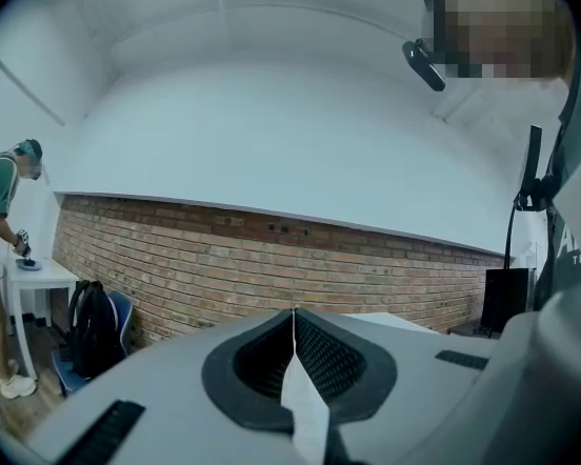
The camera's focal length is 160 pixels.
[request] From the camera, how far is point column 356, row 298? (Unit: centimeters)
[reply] 84.9
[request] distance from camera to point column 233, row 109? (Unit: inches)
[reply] 33.7
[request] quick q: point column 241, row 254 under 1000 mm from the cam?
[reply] Yes.
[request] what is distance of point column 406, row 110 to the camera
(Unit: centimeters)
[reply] 106.6
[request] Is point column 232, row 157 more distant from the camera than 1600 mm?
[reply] No.
